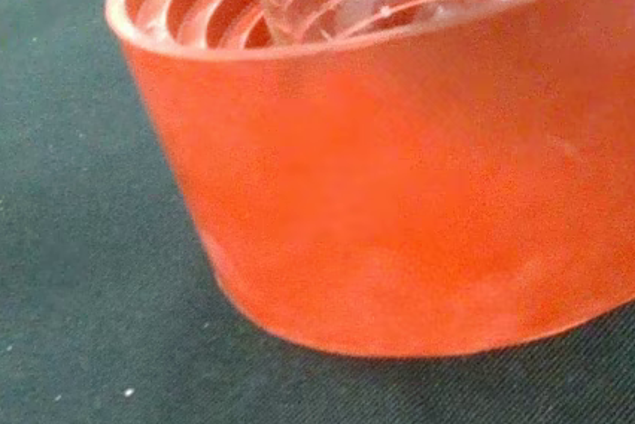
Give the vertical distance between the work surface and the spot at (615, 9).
43 mm.
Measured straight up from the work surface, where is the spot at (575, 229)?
16 mm.
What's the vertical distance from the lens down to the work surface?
92 mm.
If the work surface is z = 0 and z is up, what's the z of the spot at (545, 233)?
17 mm.
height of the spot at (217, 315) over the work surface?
0 mm.
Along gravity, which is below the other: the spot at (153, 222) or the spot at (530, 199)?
The spot at (153, 222).
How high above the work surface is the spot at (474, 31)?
47 mm.
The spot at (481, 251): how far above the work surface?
17 mm.
